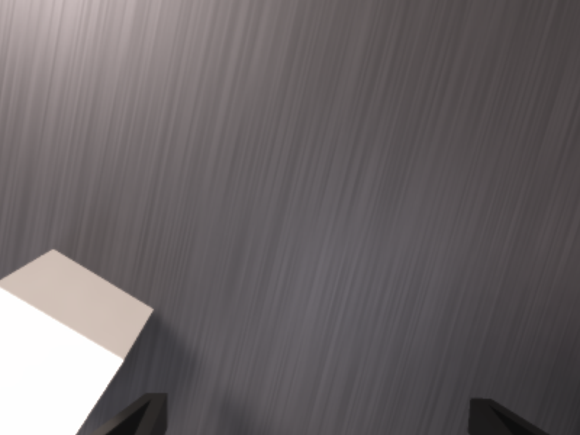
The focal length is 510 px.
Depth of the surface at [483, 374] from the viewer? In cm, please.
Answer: about 12.7 cm
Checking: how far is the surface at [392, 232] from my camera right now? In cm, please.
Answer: about 12.0 cm
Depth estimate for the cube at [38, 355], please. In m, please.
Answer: about 0.093 m
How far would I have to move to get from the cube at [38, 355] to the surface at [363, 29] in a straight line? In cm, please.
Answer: about 9.2 cm
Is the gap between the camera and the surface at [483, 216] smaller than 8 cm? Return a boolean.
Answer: false
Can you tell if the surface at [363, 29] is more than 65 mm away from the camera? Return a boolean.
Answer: true
